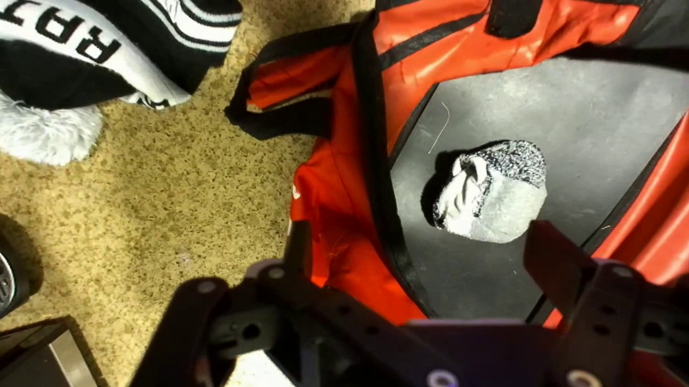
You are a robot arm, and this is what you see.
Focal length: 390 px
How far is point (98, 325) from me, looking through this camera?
Point (98, 325) sits about 43.2 centimeters away.
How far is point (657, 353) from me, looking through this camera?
Point (657, 353) sits about 11.7 centimeters away.
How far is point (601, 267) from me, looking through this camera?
Point (601, 267) sits about 11.9 centimeters away.
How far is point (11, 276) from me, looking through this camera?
Point (11, 276) sits about 35.7 centimeters away.
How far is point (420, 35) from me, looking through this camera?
Point (420, 35) sits about 31.4 centimeters away.
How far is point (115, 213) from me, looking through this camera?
Point (115, 213) sits about 40.2 centimeters away.
